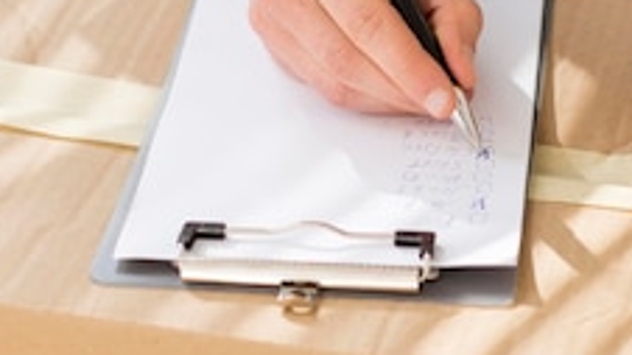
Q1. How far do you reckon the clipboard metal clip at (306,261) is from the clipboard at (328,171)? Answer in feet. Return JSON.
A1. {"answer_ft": 0.2}

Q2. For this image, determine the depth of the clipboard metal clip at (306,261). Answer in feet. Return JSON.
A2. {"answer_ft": 3.9}

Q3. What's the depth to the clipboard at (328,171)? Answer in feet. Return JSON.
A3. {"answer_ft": 4.1}

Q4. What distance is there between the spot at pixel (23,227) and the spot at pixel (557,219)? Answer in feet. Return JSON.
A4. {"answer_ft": 0.6}

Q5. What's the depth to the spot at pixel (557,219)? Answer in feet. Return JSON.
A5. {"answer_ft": 4.0}

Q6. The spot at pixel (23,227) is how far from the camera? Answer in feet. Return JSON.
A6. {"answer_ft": 4.0}

